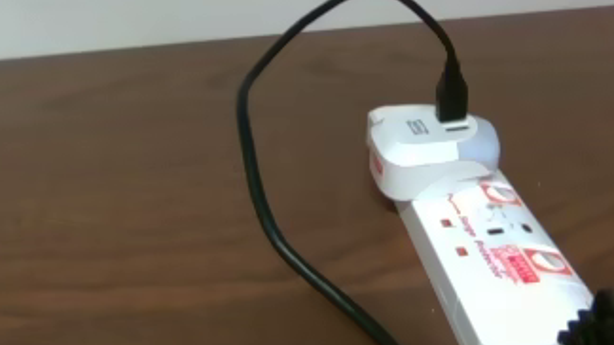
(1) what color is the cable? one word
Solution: Black
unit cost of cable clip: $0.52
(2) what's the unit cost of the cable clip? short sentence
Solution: The cable clip costs $0.52 per unit.
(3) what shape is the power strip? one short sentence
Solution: It is a long, narrow rectangular bar.
(4) quick q: the spot at (160, 258) farther from cam than the spot at (186, 152)? Yes or no?
Solution: No
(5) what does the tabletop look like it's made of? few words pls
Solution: Wood or wood-look laminate
(6) Quick check: how far is the white adapter at (417, 145) from the spot at (103, 308)? (Unit: mm) Just the number.
Solution: 189
(7) Order the spot at (558, 95) and the white adapter at (417, 145) by distance to the camera: which is closest?
Solution: white adapter at (417, 145)
